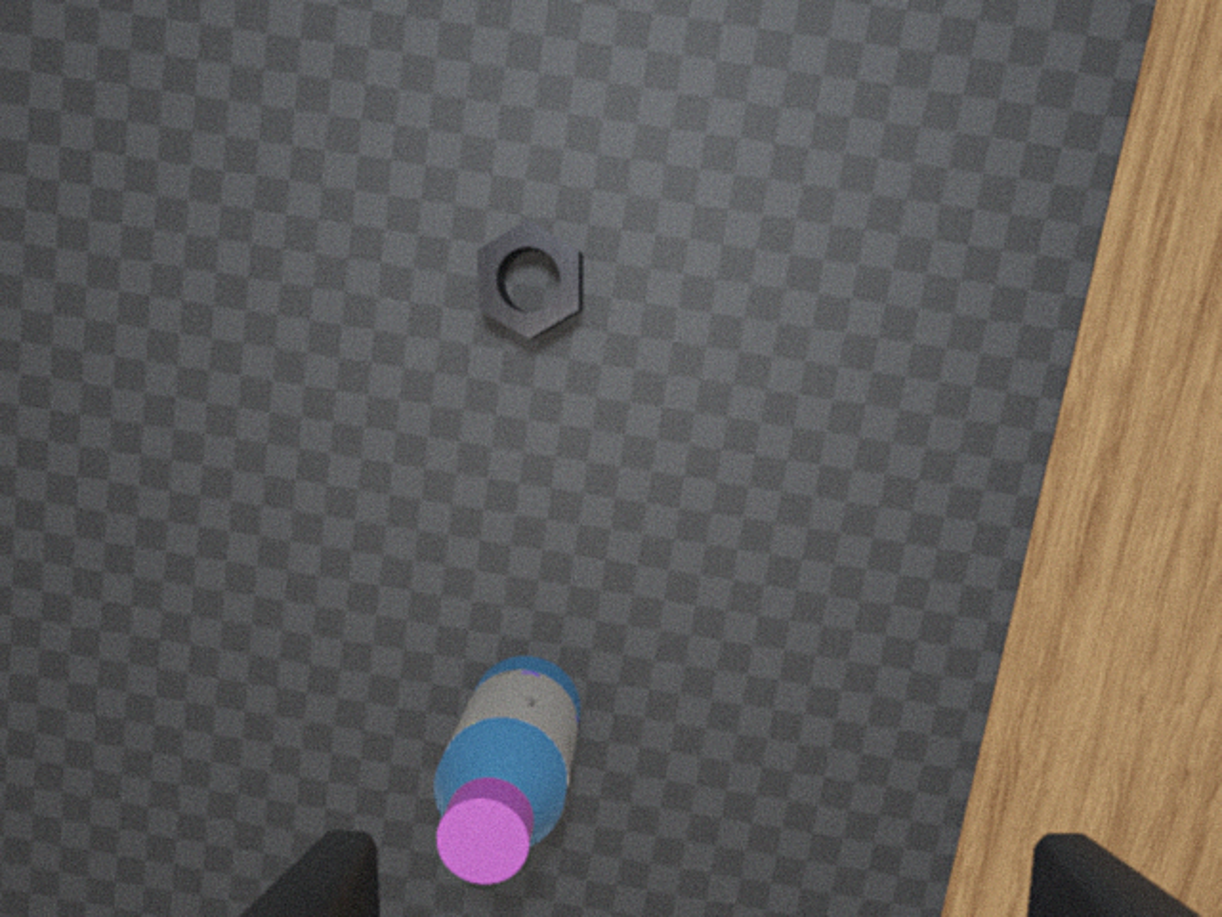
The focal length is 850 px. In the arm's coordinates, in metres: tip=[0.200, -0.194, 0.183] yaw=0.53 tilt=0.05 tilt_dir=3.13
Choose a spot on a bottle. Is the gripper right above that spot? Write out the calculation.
Bottle: pixel (506, 768)
Spot straight below the gripper: (667, 474)
Error right in the image ≈ -0.055 m
Error up in the image ≈ -0.088 m
Image right, in the arm's axes = (cos(yaw), sin(yaw)) = (cos(0.53), sin(0.53)) = (0.863, 0.506)
Image up, in the arm's axes = (-sin(yaw), cos(yaw)) = (-0.506, 0.863)
Move = error right × image right + error up × image up = -0.055 × (0.863, 0.506) + (-0.088) × (-0.506, 0.863) = (-0.003, -0.104) m
Goal = tip + move = (0.200, -0.194) + (-0.003, -0.104) = (0.197, -0.298) m
Distance to move = √((-0.003)² + (-0.104)²) = 0.104 m
Lined up (within 0.02 m)? 0.104 ≥ 0.02, so no
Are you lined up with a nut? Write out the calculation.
Nut: pixel (499, 266)
Spot straight below the gripper: (667, 474)
Error right in the image ≈ -0.065 m
Error up in the image ≈ 0.083 m
Image right, in the arm's axes = (cos(yaw), sin(yaw)) = (cos(0.53), sin(0.53)) = (0.863, 0.506)
Image up, in the arm's axes = (-sin(yaw), cos(yaw)) = (-0.506, 0.863)
Move = error right × image right + error up × image up = -0.065 × (0.863, 0.506) + 0.083 × (-0.506, 0.863) = (-0.098, 0.039) m
Goal = tip + move = (0.200, -0.194) + (-0.098, 0.039) = (0.102, -0.155) m
Distance to move = √((-0.098)² + 0.039²) = 0.105 m
Lined up (within 0.02 m)? 0.105 ≥ 0.02, so no
